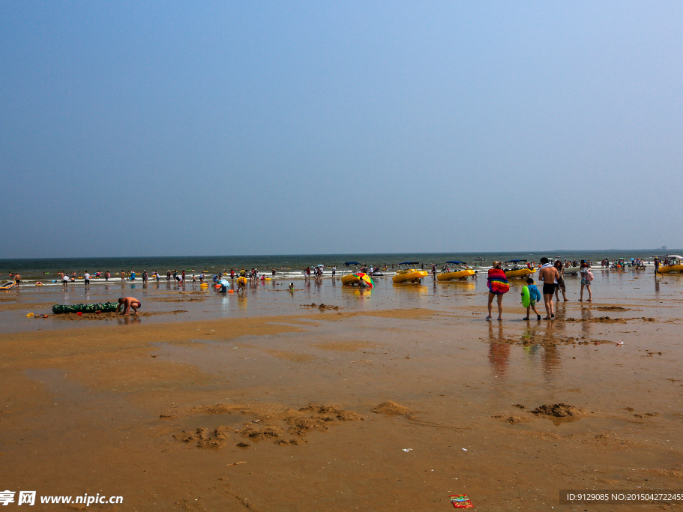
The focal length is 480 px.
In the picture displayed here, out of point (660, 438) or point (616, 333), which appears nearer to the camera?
point (660, 438)

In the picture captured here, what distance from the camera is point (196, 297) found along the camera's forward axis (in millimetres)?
27847

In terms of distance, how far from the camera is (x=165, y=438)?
17.4 feet

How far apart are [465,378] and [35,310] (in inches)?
799

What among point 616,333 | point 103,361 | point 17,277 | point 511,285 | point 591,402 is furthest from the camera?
point 17,277

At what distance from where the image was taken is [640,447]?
4767mm

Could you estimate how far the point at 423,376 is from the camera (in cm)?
784

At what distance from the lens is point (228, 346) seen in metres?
11.1

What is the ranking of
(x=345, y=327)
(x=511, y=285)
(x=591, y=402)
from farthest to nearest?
(x=511, y=285) > (x=345, y=327) > (x=591, y=402)

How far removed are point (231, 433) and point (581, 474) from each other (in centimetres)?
356

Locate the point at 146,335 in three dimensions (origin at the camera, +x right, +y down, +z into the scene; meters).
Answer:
(-5.24, 2.14, 13.01)

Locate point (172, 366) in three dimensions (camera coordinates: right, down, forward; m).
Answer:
(-3.16, 2.06, 9.02)

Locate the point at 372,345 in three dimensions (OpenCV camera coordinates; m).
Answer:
(0.71, 2.03, 10.80)

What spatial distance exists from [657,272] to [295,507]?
49.3 meters

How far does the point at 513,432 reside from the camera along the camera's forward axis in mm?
5260

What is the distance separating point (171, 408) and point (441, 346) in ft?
19.7

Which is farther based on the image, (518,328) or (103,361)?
(518,328)

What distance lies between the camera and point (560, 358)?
349 inches

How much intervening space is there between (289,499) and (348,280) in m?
30.8

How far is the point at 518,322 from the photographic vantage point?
45.0 ft

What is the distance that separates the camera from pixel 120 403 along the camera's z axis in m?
6.69

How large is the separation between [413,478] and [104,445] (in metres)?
3.28

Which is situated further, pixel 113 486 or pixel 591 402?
pixel 591 402
